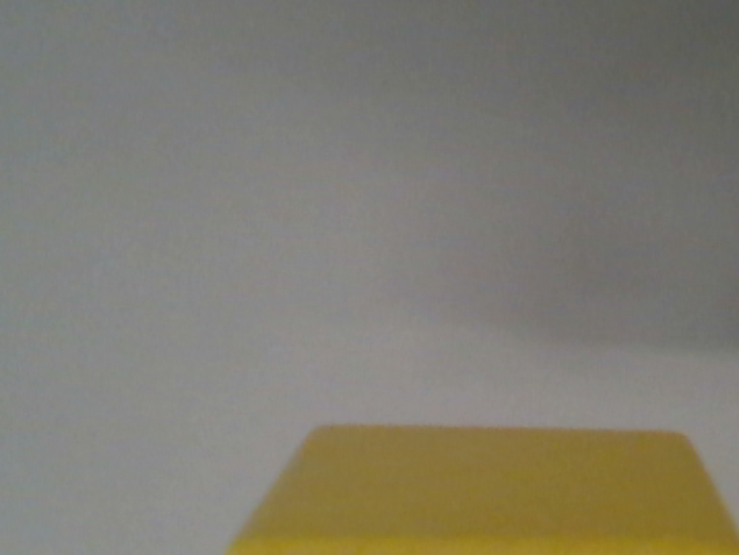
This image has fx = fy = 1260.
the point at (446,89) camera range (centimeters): 20.4
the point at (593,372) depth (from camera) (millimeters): 207
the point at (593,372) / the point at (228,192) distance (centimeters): 6.7
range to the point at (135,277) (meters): 0.216
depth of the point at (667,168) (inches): 7.9
